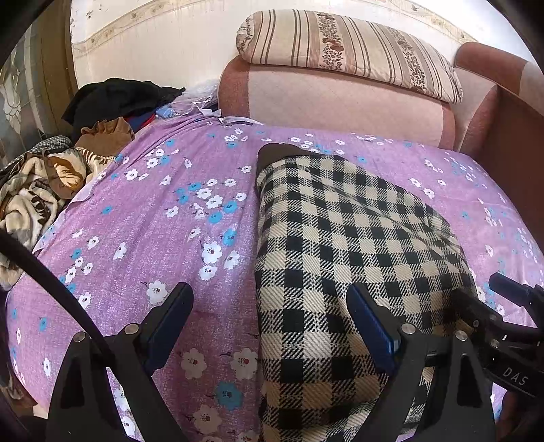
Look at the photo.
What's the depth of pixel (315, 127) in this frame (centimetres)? 52.4 centimetres
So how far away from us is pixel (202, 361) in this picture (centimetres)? 14.0 centimetres
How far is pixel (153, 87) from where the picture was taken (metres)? 0.511 metres
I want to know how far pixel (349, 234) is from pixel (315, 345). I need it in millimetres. 101 millimetres
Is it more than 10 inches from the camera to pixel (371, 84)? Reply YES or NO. YES
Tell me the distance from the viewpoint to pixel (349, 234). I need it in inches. 6.6 inches
